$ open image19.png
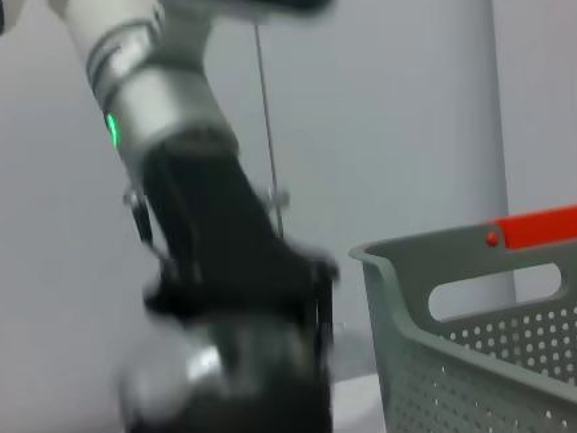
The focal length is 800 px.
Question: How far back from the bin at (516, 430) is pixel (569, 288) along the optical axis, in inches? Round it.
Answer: ~9 inches

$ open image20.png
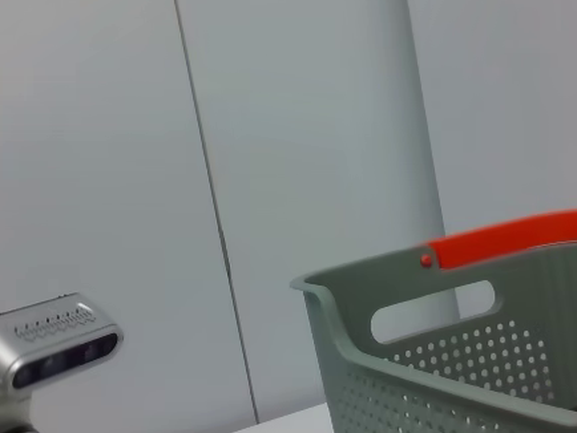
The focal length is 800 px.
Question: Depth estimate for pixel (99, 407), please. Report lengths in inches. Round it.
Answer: ~32 inches

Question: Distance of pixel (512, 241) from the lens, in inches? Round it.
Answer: ~25 inches

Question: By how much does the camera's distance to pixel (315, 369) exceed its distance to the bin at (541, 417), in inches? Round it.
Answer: ~23 inches

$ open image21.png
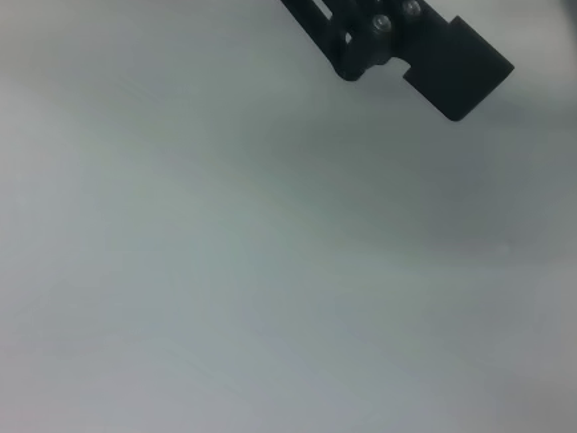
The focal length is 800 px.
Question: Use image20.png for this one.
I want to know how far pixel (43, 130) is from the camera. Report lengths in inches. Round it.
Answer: ~31 inches

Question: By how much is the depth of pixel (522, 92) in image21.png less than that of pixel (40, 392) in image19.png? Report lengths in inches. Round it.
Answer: 19 inches

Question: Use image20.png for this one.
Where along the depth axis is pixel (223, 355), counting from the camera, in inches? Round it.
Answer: ~34 inches

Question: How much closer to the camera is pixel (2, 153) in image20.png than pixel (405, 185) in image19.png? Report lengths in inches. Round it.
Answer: 5 inches

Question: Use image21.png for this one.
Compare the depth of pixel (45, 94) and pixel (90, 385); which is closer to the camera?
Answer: pixel (90, 385)

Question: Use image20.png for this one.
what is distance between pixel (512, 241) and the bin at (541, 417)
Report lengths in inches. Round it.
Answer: ~12 inches

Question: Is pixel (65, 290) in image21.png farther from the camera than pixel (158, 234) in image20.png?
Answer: no

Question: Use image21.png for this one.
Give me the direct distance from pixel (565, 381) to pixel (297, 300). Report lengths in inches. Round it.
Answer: ~3 inches

